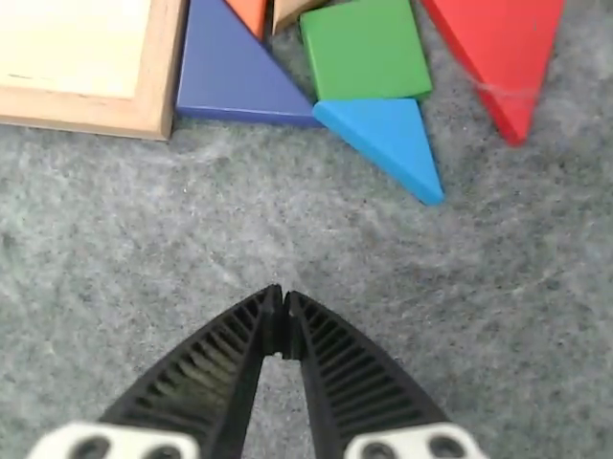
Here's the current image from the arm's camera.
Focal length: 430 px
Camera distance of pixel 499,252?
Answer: 5.2 in
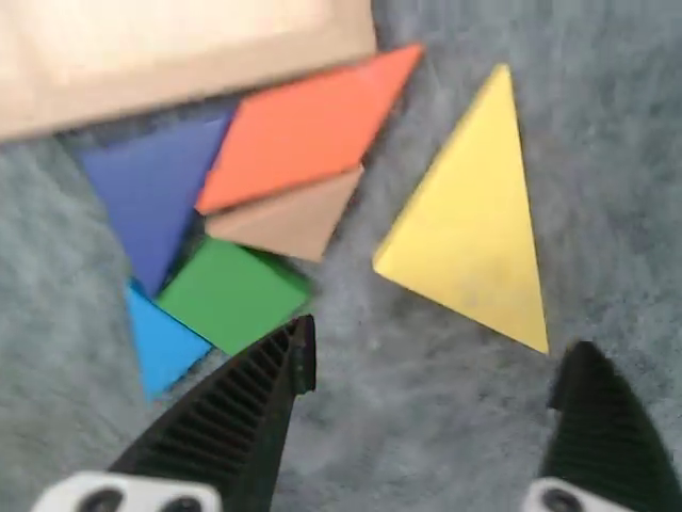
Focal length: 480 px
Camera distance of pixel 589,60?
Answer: 5.4 in
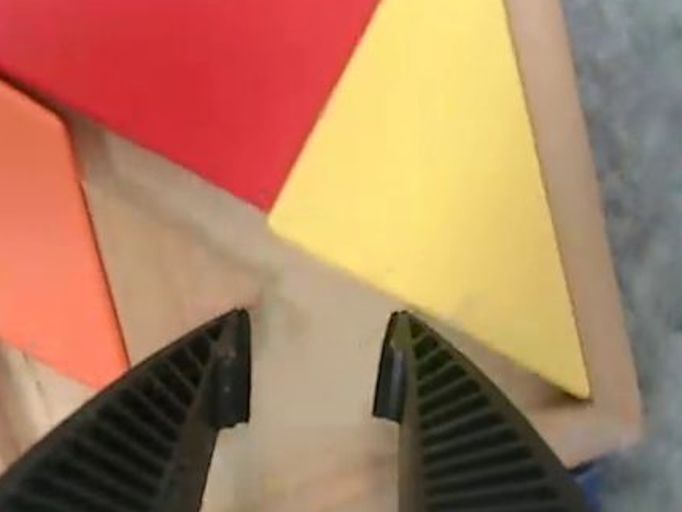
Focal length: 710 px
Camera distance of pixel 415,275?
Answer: 5.2 in
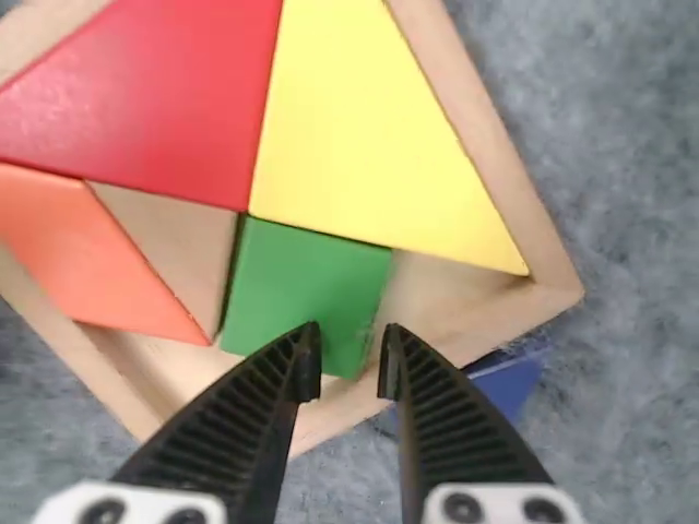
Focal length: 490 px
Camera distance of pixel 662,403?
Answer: 5.7 in
